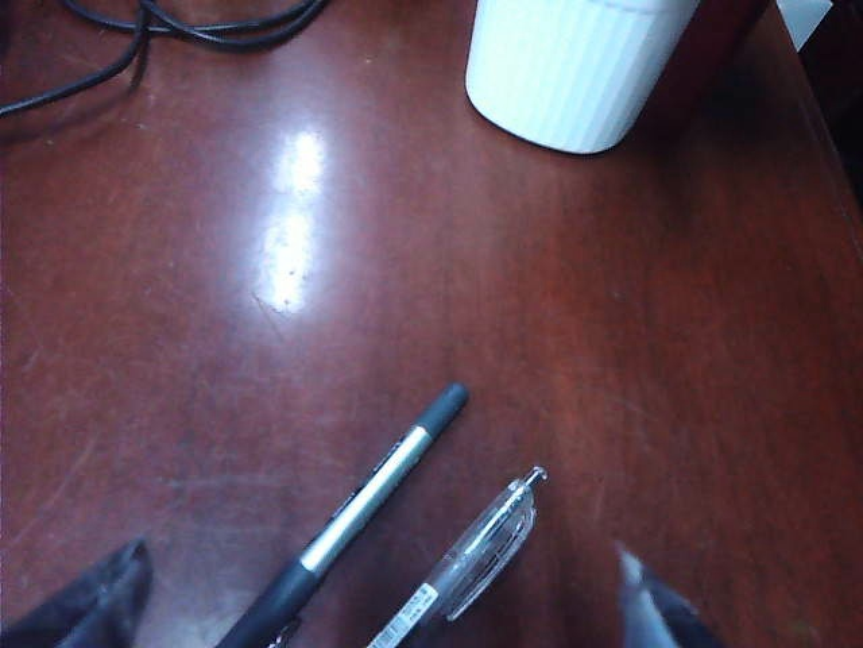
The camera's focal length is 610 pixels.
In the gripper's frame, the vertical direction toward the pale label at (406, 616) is down.
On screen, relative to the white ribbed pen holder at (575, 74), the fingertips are lower.
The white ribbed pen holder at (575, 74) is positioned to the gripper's right.
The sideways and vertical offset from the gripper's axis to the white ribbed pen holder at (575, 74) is 2.5 inches right and 1.8 inches up.
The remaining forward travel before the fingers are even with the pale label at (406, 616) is 2.2 inches.
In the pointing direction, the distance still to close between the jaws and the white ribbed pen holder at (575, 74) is 8.3 inches.
